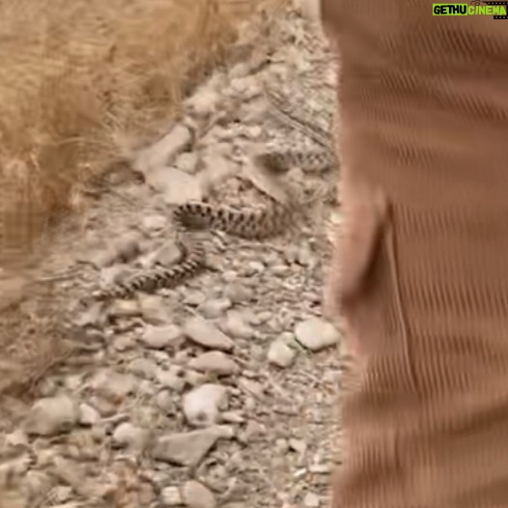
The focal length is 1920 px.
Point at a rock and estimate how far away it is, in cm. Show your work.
Position in the image: (189, 445)
Endpoints: (153, 456), (234, 432)
Apparent span = √((234 − 153)² + (456 − 432)²) = 84 px
Physical span ≈ 12.8 cm
Depth = focal length × physical span / apparent span = 1920 × 12.8 / 84 = 292.6 cm
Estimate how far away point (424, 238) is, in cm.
239.0
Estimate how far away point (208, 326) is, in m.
3.08
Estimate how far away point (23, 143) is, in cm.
324.6
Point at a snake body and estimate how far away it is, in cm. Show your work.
Position in the image: (196, 249)
Endpoints: (94, 297), (291, 207)
Apparent span = √((291 − 94)² + (297 − 207)²) = 217 px
Physical span ≈ 36.5 cm
Depth = focal length × physical span / apparent span = 1920 × 36.5 / 217 = 322.9 cm
